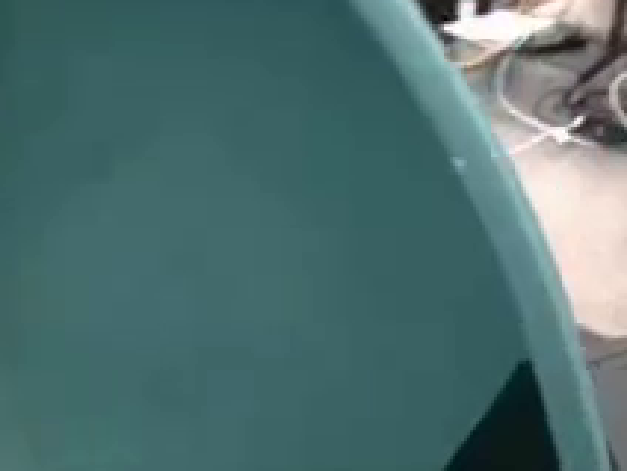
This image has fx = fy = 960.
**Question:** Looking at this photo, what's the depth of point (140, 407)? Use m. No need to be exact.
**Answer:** That's 0.14 meters.

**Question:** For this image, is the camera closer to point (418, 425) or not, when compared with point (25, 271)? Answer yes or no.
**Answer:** yes

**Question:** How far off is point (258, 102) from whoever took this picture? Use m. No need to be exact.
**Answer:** About 0.12 meters.

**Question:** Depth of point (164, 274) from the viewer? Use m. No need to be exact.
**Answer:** Estimated at 0.13 meters.

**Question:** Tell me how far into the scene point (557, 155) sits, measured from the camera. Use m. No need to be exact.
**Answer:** About 2.85 meters from the camera.

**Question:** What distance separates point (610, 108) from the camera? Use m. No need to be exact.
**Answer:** It's 2.81 meters away.

